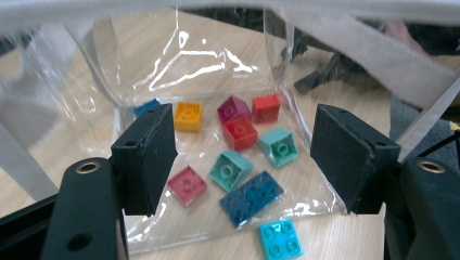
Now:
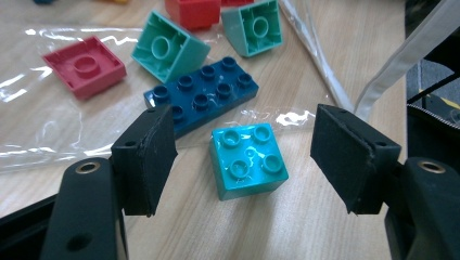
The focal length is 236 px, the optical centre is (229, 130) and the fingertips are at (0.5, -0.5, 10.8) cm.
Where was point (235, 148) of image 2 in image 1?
[273, 237]
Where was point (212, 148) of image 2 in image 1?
[259, 235]
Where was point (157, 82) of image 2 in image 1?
[225, 192]
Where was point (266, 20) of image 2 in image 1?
[286, 145]
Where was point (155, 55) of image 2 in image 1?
[223, 176]
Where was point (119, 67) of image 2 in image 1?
[205, 186]
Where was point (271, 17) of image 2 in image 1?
[289, 143]
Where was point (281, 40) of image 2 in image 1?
[296, 153]
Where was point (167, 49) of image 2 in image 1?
[230, 173]
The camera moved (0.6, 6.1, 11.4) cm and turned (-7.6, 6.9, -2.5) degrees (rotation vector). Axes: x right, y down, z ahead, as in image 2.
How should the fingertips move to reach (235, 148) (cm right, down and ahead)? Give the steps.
In image 1: (273, 237)
Lens distortion: small
Without the rotation = (273, 237) rotated by (7.6, -6.9, 2.5) degrees = (239, 201)
Parallax in y = 201 - 148 = 53 px
Pixels from centre = 201 - 130 = 71 px
Depth = (focal length * move down - pixels from centre * move ahead) / parallax = (236 * 6.1 - 71 * 11.4) / 53 = (1439.6 - 809.4) / 53 = 630.2 / 53 = 11.9 cm
Right of the camera = (x - centre x) * depth / focal length = (235 - 229) * 11.9 / 236 = 0.3 cm
Down from the camera = (y - centre y) * depth / focal length = (148 - 130) * 11.9 / 236 = 0.9 cm
Offset = (right, down, depth) - fingertips = (0.3, 0.9, 11.9) - (0.5, -0.5, 10.8) = (-0.2, 1.4, 1.1) cm
Would closing now pinch that exact spot? maybe
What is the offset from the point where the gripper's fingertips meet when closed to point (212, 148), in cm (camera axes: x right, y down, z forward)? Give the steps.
In image 1: (259, 235)
Lens distortion: small
Without the rotation = (259, 235) rotated by (7.6, -6.9, 2.5) degrees = (226, 199)
Parallax in y = 199 - 148 = 51 px
Pixels from centre = 199 - 130 = 69 px
Depth = (focal length * move down - pixels from centre * move ahead) / parallax = (236 * 6.1 - 69 * 11.4) / 51 = (1439.6 - 786.6) / 51 = 653 / 51 = 12.8 cm
Right of the camera = (x - centre x) * depth / focal length = (212 - 229) * 12.8 / 236 = -0.9 cm
Down from the camera = (y - centre y) * depth / focal length = (148 - 130) * 12.8 / 236 = 1.0 cm
Offset = (right, down, depth) - fingertips = (-0.9, 1.0, 12.8) - (0.5, -0.5, 10.8) = (-1.4, 1.5, 2.0) cm
Would closing now pinch that exact spot? no
